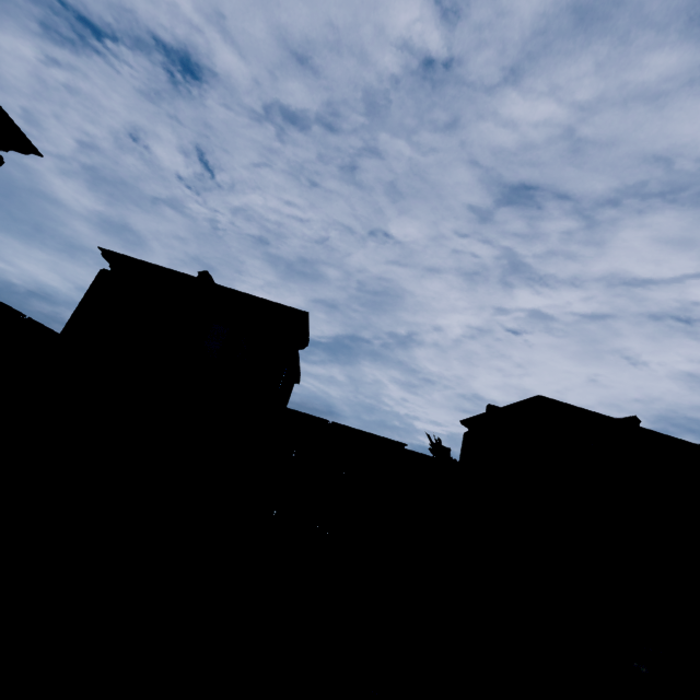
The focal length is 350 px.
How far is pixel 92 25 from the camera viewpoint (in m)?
72.3

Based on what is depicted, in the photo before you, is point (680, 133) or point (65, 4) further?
point (680, 133)

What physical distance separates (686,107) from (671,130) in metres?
4.54

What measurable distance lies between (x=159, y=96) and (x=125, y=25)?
13127mm

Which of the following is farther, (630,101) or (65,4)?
(630,101)

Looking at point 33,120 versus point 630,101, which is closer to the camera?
point 33,120

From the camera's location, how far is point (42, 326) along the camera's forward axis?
1462 cm

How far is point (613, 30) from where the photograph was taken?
75.4 m

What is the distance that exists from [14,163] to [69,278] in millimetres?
24346

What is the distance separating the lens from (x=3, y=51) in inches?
2699

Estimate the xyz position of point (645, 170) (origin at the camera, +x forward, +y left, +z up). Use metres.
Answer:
(79.75, -67.41, 41.00)

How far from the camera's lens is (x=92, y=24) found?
7225 centimetres

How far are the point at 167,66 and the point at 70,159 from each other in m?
29.9

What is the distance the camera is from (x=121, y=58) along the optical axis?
248ft

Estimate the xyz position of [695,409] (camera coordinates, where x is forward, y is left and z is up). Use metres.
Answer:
(77.00, -75.92, -13.11)

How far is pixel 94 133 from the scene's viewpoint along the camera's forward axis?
77.4 meters

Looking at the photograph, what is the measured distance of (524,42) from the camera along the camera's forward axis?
79.8 meters

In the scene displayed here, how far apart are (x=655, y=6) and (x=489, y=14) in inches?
1288

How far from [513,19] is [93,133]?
9710 cm

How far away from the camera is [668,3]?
71.6 m

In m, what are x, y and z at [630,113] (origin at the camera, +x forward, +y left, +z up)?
(78.62, -63.02, 53.19)
